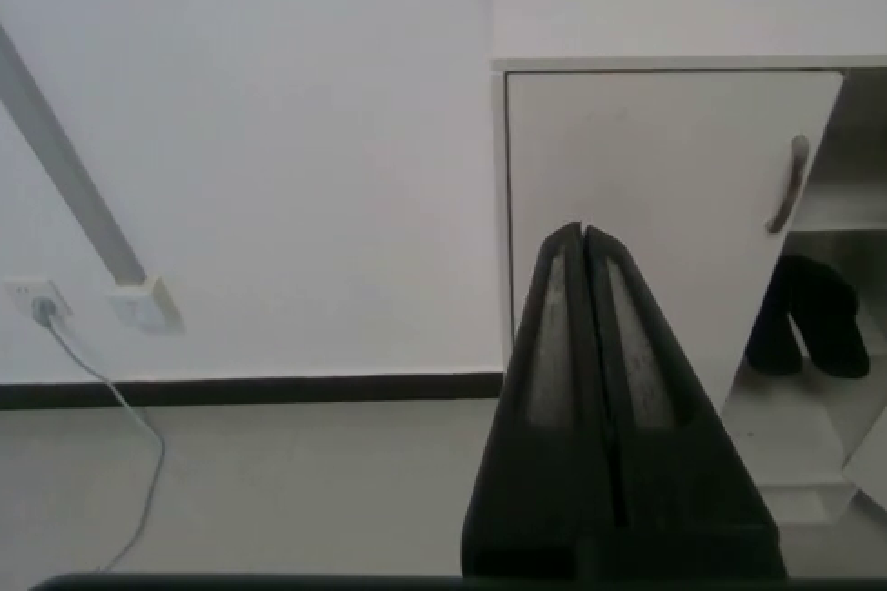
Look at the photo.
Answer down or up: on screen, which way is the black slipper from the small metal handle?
down
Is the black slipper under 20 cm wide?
yes
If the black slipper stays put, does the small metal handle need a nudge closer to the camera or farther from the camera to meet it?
farther
